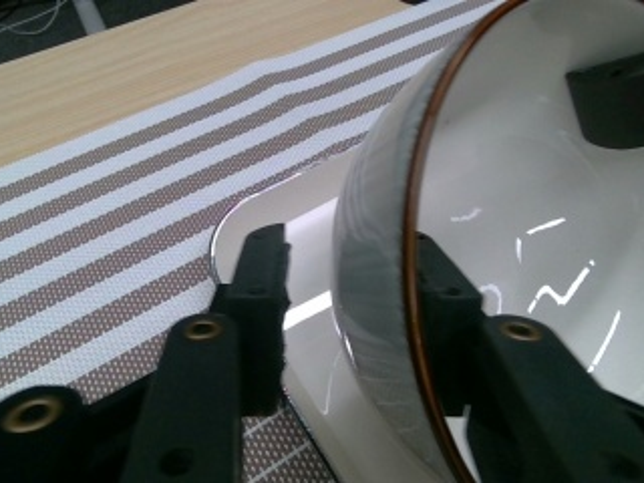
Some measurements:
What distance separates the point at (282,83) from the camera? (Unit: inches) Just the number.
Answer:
10
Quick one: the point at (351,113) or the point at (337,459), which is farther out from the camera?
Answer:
point at (351,113)
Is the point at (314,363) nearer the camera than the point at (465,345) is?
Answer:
No
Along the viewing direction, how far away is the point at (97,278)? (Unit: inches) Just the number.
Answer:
7
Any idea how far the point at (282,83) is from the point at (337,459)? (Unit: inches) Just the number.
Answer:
8
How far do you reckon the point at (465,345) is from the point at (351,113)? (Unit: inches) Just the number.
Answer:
7
